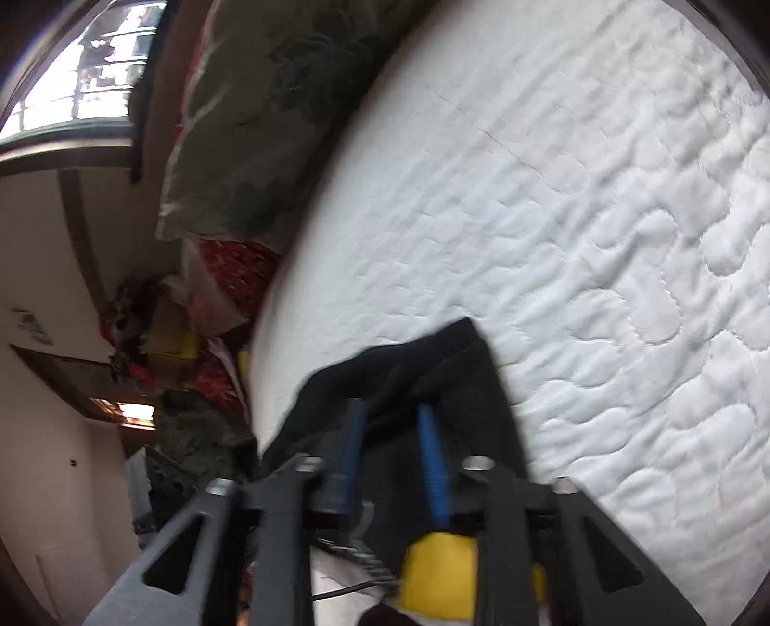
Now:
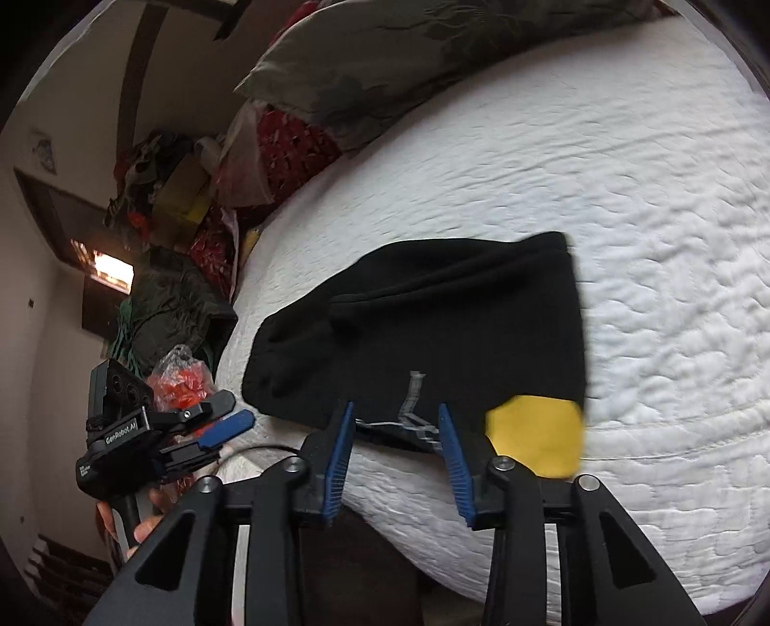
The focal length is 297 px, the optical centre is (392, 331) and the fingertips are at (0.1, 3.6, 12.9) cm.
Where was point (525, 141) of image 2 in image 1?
[399, 186]
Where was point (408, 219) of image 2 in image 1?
[327, 331]
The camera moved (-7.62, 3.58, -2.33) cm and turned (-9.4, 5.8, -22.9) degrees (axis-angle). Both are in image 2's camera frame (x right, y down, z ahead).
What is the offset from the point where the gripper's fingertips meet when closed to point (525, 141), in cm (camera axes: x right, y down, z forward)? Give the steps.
In image 1: (399, 186)
Lens distortion: too large to triangulate
Estimated depth ≈ 18.2 cm
Right of the camera ≈ 10.5 cm
Down from the camera ≈ -15.0 cm
Offset = (right, down, depth) - fingertips = (10.5, -15.0, 18.2) - (0.1, 3.6, 12.9) = (10.4, -18.6, 5.3) cm
Between the fingers? no
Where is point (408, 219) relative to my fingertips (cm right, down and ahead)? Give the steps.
In image 1: (327, 331)
Lens distortion: small
Without the rotation = (327, 331) rotated by (9.4, -5.8, 22.9) degrees = (309, 250)
Parallax in x = 309 - 408 = -99 px
Pixels from centre = 309 - 392 = -83 px
Depth = (focal length × move right - pixels from centre × move ahead) / parallax = (297 × (-7.62) - (-83) × (-2.33)) / (-99) = (-2263.14 - 193.39) / (-99) = -2456.53 / (-99) = 24.8 cm
Right of the camera ≈ 1.4 cm
Down from the camera ≈ -9.7 cm
Offset = (right, down, depth) - fingertips = (1.4, -9.7, 24.8) - (0.1, 3.6, 12.9) = (1.3, -13.3, 11.9) cm
Between the fingers? no
